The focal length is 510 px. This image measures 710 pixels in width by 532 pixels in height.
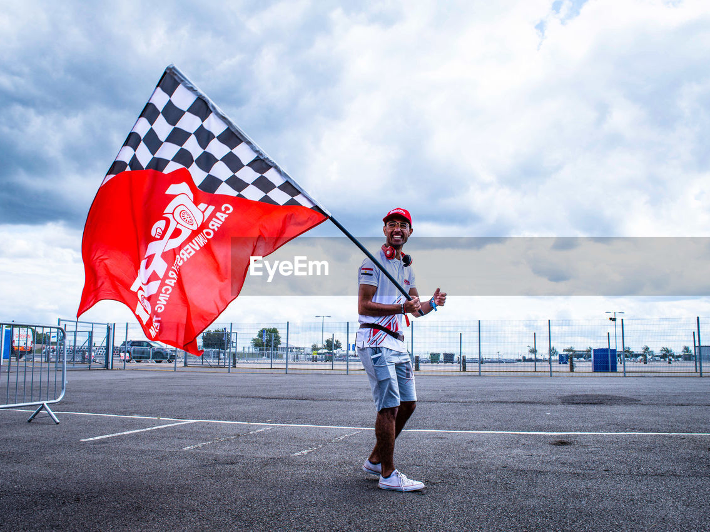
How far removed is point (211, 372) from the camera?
71.8ft

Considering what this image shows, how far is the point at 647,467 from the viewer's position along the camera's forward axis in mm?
3592

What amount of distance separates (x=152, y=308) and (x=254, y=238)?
37.5 inches

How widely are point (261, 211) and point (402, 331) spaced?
1426mm

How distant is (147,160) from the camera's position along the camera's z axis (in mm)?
4165

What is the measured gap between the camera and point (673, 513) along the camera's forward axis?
2633 mm

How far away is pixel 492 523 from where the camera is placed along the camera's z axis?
249 centimetres

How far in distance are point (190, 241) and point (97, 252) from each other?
0.84 m

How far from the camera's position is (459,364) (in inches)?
836

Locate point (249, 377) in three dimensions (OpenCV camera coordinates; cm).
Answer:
(-354, 372, 1689)

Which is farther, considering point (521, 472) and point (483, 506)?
point (521, 472)

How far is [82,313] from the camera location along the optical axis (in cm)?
404

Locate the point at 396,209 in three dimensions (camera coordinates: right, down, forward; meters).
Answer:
(0.30, -0.41, 3.70)

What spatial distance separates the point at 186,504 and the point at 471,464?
2.00 m

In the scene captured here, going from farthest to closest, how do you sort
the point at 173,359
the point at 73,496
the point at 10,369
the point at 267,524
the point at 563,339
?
the point at 173,359
the point at 563,339
the point at 10,369
the point at 73,496
the point at 267,524

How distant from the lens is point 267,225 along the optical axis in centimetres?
395

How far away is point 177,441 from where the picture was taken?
15.3 feet

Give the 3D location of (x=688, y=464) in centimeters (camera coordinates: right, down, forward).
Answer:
(241, 144, 369)

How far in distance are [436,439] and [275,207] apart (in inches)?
102

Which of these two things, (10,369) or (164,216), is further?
(10,369)

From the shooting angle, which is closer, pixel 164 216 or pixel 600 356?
pixel 164 216

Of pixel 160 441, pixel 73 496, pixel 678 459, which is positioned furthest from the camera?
pixel 160 441

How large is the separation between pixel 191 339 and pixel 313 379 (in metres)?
12.0
